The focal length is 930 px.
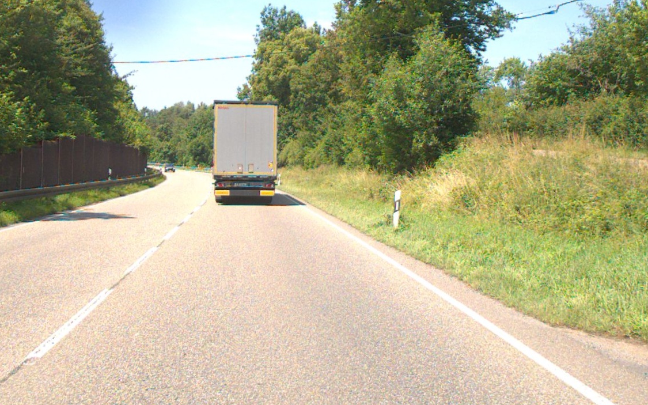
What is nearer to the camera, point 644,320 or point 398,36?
point 644,320

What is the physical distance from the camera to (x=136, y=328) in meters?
8.59

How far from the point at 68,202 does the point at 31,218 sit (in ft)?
24.6

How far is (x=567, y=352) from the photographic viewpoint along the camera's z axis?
795 centimetres

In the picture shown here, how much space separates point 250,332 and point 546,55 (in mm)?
49294

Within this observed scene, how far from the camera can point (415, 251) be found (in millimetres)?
16312

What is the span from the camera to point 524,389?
657 cm

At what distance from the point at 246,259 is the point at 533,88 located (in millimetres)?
43556

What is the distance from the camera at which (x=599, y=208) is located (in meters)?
18.8

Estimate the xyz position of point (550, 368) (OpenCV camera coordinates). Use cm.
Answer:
(172, 120, 723)

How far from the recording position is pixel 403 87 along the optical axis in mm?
42285

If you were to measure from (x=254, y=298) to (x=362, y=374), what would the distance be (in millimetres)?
4027

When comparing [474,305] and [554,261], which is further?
[554,261]

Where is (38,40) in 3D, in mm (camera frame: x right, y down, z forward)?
(-14475, -7791, 46222)

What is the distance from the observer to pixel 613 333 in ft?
28.7

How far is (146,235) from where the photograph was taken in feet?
64.8

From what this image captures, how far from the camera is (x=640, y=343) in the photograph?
8457mm

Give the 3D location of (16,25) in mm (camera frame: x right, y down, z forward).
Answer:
(-14059, -7698, 41703)

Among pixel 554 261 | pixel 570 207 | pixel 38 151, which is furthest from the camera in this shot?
pixel 38 151

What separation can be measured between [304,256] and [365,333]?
7.06 metres

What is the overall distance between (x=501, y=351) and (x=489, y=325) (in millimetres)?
1294

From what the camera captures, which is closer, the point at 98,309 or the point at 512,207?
the point at 98,309

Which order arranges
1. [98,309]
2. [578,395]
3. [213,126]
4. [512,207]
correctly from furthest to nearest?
[213,126], [512,207], [98,309], [578,395]
